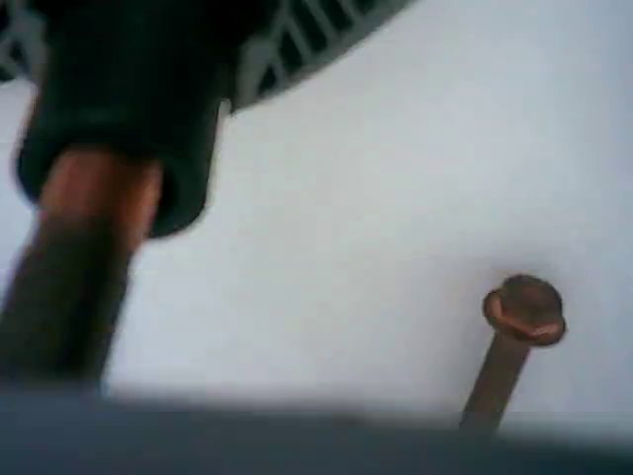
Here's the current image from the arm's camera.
(1) For this image, determine the depth of the point at x=232, y=376. A rough figure will do. Spell it out.
Solution: two hundred nineteen millimetres
(2) Looking at this photo, what's the depth of the point at x=141, y=301? A rough figure will do. Spell it out.
Solution: two hundred twenty-five millimetres
(3) Quick one: depth of the point at x=210, y=236? A rough figure will do. Spell it out.
Solution: two hundred fifty-two millimetres
(4) The point at x=141, y=301 to the point at x=210, y=236, how far? A rough figure will do. Spell it out.
Solution: fifty millimetres
